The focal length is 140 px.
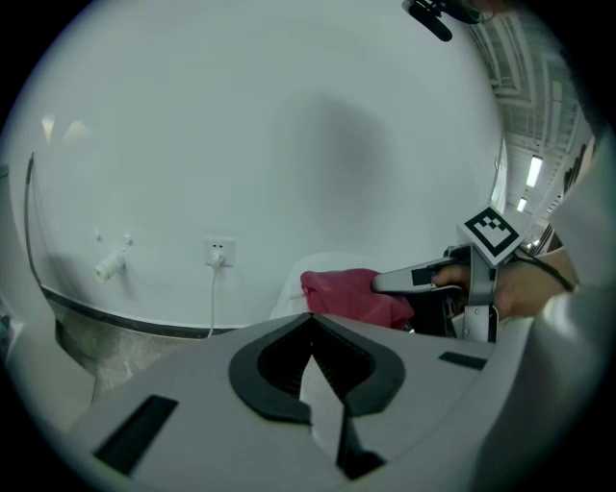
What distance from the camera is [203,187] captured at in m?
0.278

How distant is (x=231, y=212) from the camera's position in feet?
1.067

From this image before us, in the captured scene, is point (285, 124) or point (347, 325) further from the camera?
point (285, 124)

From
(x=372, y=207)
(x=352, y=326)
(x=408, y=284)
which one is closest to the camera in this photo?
(x=352, y=326)

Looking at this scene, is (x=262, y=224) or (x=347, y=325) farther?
(x=262, y=224)

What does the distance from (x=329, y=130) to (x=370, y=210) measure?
0.912 ft

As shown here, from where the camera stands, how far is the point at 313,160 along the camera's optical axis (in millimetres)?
332

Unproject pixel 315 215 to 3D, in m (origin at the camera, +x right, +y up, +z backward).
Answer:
(0.021, 0.084, -0.402)

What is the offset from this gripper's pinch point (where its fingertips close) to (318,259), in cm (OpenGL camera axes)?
(1.5, 2.2, -19.8)

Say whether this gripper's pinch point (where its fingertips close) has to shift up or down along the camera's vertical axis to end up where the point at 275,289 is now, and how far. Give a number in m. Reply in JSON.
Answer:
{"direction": "down", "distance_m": 0.096}

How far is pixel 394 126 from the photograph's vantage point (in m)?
0.341

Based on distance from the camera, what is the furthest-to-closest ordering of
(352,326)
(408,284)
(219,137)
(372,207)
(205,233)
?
(372,207) > (205,233) > (219,137) > (408,284) > (352,326)

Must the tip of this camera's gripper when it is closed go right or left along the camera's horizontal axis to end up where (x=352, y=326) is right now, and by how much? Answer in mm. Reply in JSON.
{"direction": "right", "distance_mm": 22}

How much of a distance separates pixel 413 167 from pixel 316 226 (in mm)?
440

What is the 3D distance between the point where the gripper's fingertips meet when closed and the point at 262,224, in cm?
30.3

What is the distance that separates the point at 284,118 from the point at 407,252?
745 millimetres

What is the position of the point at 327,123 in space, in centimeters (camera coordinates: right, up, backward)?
(5.0, 30.4, -29.6)

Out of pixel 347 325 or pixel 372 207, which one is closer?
pixel 347 325

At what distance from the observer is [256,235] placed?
0.372 metres

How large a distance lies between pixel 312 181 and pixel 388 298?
1.037ft

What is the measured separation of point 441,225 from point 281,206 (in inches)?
36.11

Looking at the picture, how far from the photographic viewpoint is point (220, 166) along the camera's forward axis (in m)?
0.272

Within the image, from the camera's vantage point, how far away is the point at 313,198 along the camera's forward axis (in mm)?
378

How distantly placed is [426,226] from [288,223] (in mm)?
705

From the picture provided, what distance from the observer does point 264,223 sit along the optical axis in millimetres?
365

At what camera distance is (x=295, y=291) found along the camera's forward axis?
20.6cm

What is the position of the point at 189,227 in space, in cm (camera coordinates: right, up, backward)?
(-29.4, 4.5, -30.1)
